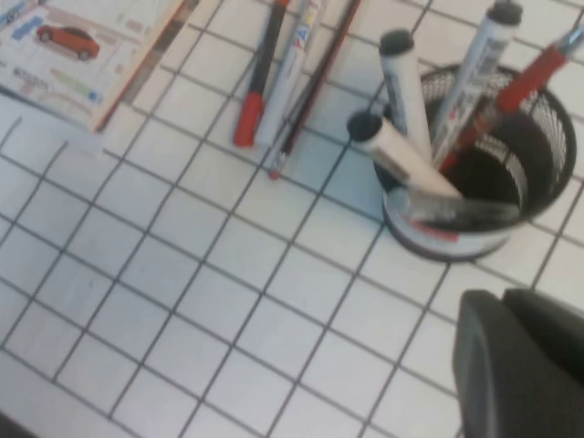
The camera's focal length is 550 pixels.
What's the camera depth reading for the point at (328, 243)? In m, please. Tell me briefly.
The estimated depth of the point at (328, 243) from the camera is 0.360 m.
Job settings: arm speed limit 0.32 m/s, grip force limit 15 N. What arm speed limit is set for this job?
0.32 m/s
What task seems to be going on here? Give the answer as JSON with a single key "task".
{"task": "probably putting pens and markers into a cup, or taking them out"}
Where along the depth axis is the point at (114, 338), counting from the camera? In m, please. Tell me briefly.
The camera sees the point at (114, 338) at a depth of 0.370 m.
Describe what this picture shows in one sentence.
A black mesh cup with several markers in it stands on a white surface with a dark grid, with more pens lying nearby and a printed picture of an orange car in the corner.
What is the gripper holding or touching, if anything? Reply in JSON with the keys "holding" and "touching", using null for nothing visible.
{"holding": null, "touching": null}
